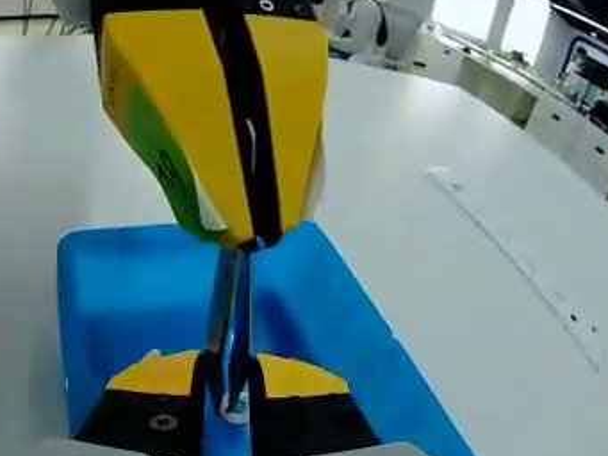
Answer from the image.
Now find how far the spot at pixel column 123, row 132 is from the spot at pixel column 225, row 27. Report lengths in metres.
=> roughly 0.034m
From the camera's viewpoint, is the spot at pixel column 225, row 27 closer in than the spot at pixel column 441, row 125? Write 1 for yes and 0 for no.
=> 1
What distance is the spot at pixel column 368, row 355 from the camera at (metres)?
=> roughly 0.156m
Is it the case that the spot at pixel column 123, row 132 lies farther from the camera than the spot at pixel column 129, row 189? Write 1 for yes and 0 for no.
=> 0
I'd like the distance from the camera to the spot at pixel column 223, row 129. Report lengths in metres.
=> roughly 0.065m
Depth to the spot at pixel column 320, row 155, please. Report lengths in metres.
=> roughly 0.078m
